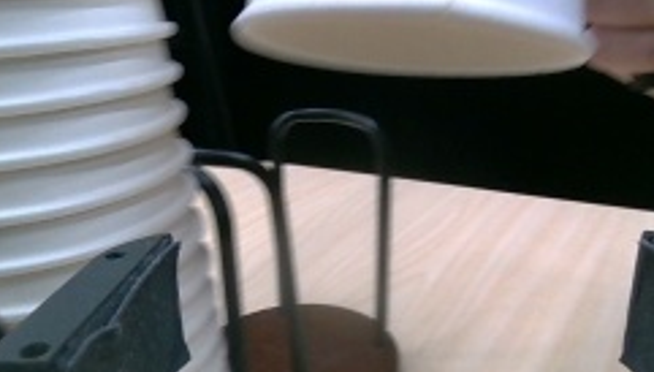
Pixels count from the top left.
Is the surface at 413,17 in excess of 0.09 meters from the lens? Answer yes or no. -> yes
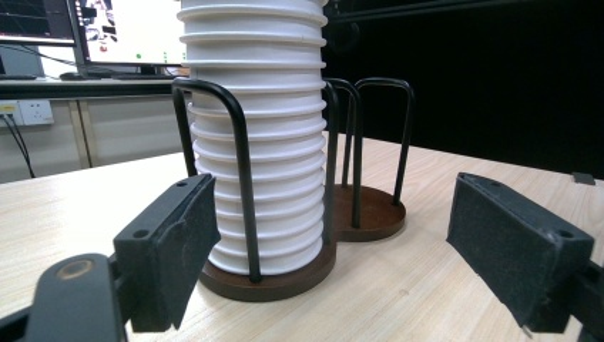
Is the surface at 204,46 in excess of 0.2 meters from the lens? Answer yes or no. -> no
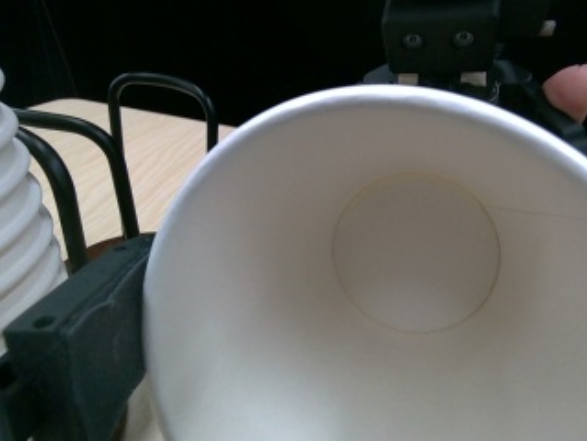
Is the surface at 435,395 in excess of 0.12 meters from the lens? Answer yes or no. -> no
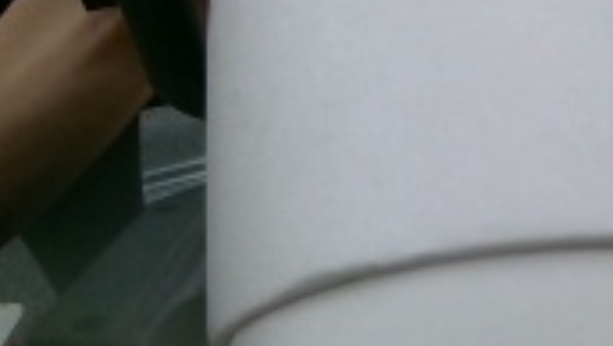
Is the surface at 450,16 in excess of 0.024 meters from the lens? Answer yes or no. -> yes
